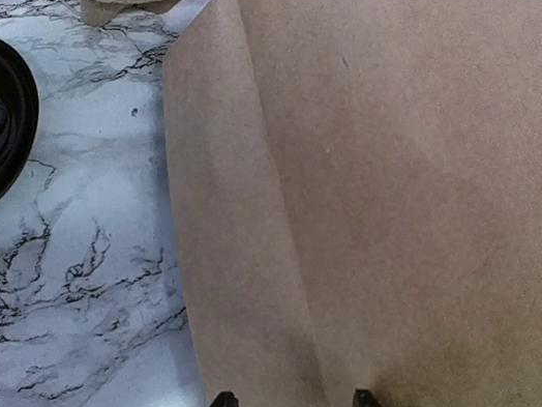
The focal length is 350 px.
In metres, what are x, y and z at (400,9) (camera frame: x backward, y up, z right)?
(-0.074, 0.049, 0.031)

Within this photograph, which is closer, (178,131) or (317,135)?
(317,135)

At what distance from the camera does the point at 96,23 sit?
0.162m

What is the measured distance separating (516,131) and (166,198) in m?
0.151

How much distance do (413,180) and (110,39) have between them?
6.99 inches

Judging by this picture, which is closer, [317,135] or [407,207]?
[407,207]

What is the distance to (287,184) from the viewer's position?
0.104 m

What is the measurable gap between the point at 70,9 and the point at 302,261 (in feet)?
0.614

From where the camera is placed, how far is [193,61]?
0.463ft

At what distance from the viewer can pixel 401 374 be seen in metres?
0.072

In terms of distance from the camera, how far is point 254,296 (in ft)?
0.377

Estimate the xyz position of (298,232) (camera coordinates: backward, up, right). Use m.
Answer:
(-0.102, -0.008, 0.008)

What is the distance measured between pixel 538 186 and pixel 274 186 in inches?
2.91

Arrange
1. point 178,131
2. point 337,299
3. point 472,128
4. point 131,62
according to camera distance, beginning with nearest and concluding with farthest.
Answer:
1. point 472,128
2. point 337,299
3. point 178,131
4. point 131,62

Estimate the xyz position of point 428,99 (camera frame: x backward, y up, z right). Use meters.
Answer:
(-0.070, 0.023, 0.035)

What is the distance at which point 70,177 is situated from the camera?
142 mm

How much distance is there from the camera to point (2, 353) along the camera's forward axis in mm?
105

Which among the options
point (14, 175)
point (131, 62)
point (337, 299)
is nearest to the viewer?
point (337, 299)

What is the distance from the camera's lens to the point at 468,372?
0.193ft

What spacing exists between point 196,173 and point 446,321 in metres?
0.104

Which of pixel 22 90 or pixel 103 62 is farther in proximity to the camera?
pixel 103 62

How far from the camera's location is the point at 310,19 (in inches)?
3.74
